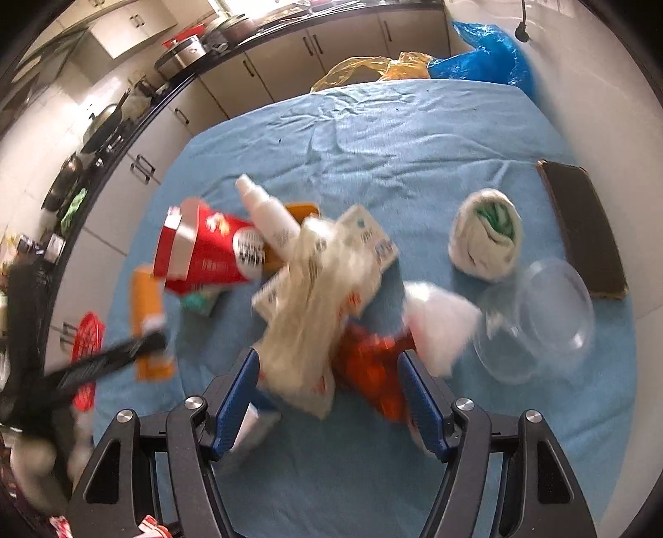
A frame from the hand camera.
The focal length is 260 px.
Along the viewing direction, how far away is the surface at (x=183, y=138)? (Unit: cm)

~104.2 cm

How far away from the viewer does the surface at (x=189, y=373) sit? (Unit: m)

~0.225 m

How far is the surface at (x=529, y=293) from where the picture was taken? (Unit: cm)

~15.8 cm

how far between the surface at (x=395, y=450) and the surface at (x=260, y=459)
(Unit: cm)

~11.1 cm

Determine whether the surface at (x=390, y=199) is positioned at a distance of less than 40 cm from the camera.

yes

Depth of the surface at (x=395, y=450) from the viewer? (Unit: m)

~0.149 m

